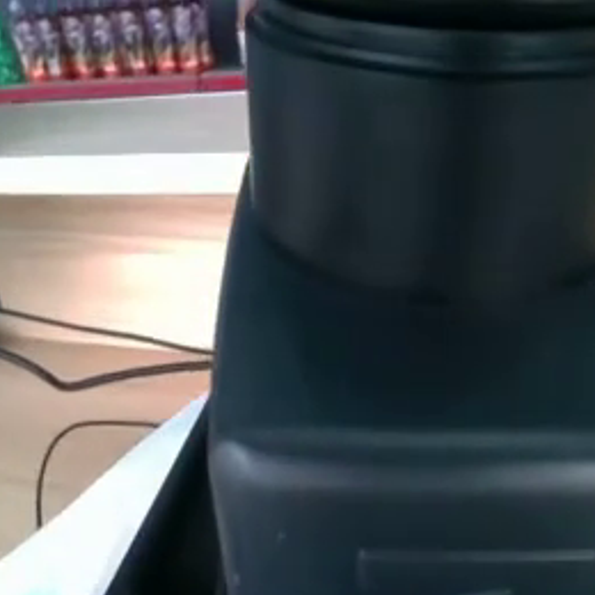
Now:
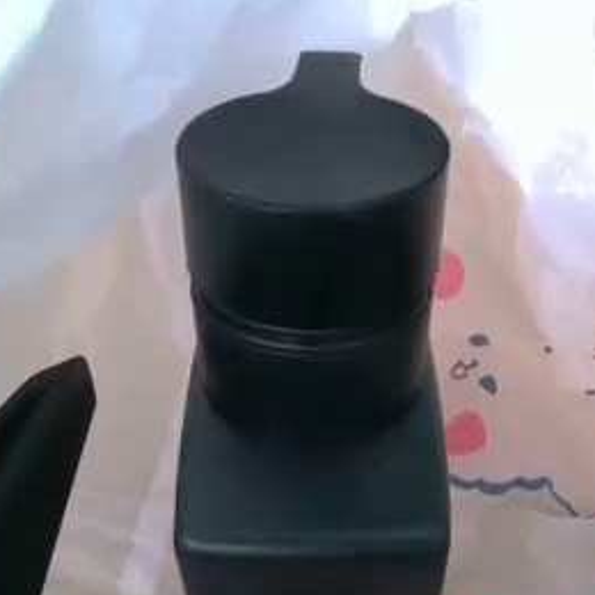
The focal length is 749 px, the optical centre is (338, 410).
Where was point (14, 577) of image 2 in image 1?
on the gripper
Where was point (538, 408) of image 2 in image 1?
out of view
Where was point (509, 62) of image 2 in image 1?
hidden
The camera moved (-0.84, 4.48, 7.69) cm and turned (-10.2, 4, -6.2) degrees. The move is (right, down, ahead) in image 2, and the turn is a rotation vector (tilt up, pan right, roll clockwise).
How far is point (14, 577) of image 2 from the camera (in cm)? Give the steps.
Same point in image 1: it moves with the camera, so can't triangulate
Depth ≈ 8.9 cm
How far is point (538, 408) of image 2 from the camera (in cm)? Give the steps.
Same point in image 1: out of view, so can't triangulate
Depth ≈ 21.9 cm
